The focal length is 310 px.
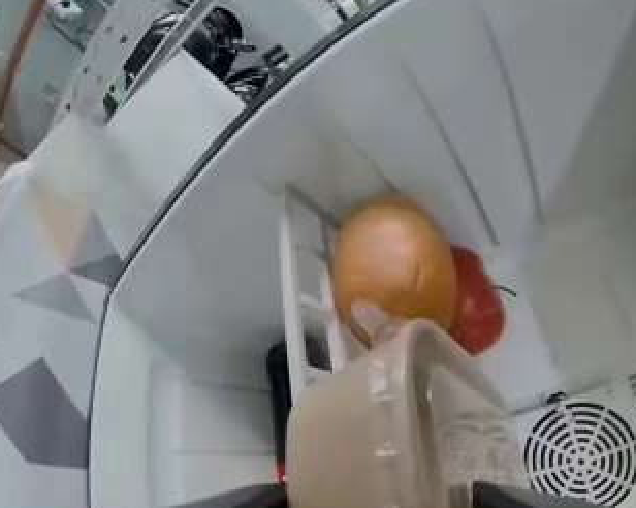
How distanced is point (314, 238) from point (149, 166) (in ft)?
1.52

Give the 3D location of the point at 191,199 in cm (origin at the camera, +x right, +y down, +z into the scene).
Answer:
(-7.3, -3.3, 18.4)

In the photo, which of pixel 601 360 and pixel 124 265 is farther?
pixel 124 265

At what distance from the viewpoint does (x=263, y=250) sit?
212 mm

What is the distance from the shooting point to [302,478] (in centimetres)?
7.0

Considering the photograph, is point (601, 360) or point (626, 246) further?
point (626, 246)

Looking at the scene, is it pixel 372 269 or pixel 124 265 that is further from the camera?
pixel 124 265

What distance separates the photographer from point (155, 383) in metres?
0.24

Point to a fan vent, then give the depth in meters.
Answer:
(581,453), 0.125 meters

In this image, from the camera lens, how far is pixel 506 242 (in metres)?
0.22

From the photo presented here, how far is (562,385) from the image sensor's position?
15.9 centimetres

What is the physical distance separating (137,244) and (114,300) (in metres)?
0.06

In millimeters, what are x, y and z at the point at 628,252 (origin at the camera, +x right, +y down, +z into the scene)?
(228, -16, 167)

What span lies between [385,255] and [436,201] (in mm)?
83

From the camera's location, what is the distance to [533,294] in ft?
0.66

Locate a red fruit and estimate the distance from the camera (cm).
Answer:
(478, 306), 17.0 cm

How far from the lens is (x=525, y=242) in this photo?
0.22 metres

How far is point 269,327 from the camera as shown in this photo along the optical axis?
0.873 ft

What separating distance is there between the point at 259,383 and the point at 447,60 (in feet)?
0.96
